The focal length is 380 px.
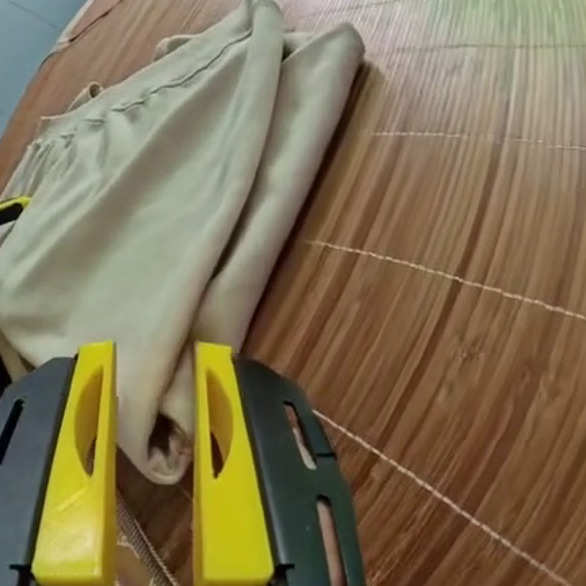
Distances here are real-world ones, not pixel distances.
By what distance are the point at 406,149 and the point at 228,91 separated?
0.133 meters

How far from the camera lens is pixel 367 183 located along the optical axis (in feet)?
0.657

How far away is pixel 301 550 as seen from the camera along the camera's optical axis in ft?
0.200

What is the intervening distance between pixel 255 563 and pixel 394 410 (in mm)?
99

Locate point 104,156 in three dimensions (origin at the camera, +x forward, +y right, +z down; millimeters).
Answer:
(357, -188, -155)

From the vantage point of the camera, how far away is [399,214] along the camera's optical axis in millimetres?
183

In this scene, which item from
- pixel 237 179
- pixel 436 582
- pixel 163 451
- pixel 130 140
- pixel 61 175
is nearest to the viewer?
pixel 436 582

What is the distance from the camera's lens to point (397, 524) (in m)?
0.122

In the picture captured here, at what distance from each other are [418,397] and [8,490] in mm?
139

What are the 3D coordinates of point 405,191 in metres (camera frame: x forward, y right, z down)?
(0.186, 0.057, -0.050)

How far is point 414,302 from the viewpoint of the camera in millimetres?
161

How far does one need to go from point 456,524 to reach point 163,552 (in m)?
0.150

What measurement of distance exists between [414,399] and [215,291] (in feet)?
0.356

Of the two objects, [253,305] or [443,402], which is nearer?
[443,402]

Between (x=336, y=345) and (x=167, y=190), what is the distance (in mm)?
168

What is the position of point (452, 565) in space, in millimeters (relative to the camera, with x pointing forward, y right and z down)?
(105, 63, 85)

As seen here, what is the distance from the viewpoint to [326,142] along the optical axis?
21.1 cm

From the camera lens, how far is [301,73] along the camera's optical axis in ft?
0.770

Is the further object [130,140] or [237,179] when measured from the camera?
[130,140]

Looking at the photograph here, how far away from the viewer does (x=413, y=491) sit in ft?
0.413

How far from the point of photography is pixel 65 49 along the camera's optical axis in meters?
1.027

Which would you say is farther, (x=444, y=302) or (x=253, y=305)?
(x=253, y=305)

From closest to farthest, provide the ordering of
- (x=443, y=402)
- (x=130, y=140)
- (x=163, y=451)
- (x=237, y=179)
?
(x=443, y=402), (x=163, y=451), (x=237, y=179), (x=130, y=140)
